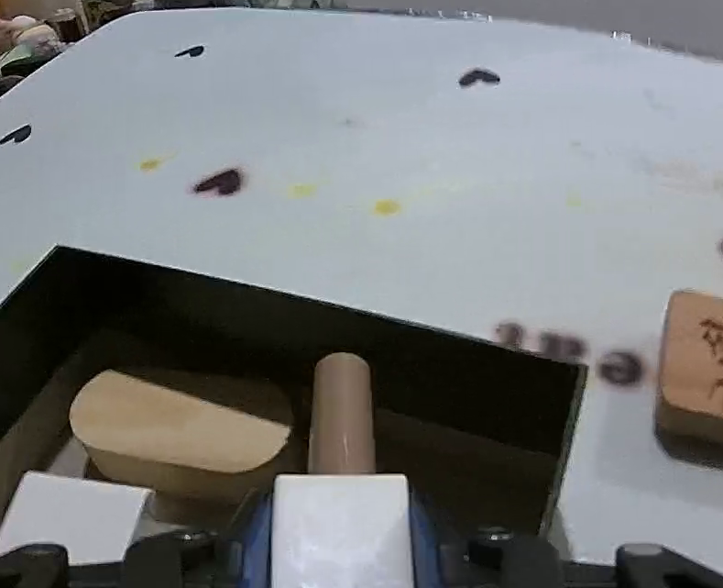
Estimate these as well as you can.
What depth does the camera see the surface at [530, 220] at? ~338 mm.
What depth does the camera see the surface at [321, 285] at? ~316 mm.
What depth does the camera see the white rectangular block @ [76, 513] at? ~201 mm.
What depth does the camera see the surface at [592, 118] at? ~409 mm.
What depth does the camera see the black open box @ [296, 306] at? ~210 mm.
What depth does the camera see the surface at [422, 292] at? ~307 mm.
